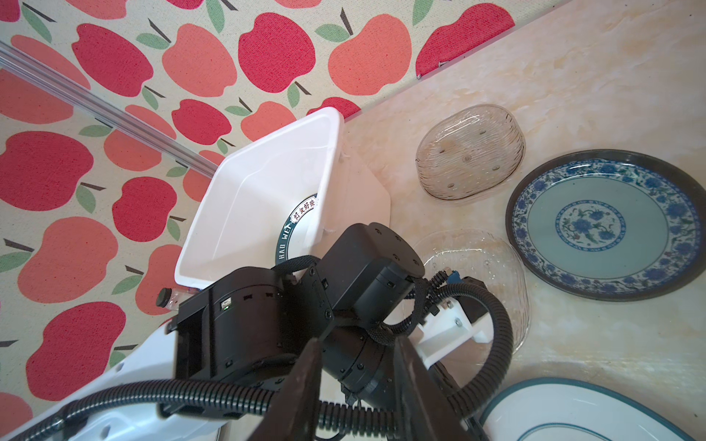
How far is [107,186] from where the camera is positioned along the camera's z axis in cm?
66.3

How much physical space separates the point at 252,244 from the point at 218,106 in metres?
0.393

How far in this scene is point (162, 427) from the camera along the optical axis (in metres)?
0.137

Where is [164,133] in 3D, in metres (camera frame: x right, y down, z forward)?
(-0.591, -0.232, 0.767)

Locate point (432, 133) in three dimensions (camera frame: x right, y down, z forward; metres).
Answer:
(0.133, -0.127, 0.421)

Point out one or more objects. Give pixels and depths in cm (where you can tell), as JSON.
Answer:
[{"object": "plastic bin", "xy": [267, 171], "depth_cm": 50.8}, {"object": "lettered plate", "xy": [300, 217], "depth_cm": 51.8}, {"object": "blue patterned plate", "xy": [596, 225], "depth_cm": 25.5}, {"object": "smoky glass dish", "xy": [469, 153]}, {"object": "clear glass plate", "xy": [504, 260]}]

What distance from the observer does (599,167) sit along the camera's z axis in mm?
269

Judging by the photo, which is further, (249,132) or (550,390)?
(249,132)

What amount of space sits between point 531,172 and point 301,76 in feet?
1.646

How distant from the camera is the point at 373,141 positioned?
52.5 centimetres

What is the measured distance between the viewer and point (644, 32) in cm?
30.3

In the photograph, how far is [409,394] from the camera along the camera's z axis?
0.238 feet

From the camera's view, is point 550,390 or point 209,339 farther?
point 550,390

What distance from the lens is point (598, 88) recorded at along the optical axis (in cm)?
30.9

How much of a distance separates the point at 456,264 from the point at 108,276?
823 millimetres

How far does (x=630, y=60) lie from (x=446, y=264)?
0.321m

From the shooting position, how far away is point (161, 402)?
12.6cm

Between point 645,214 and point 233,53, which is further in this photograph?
point 233,53
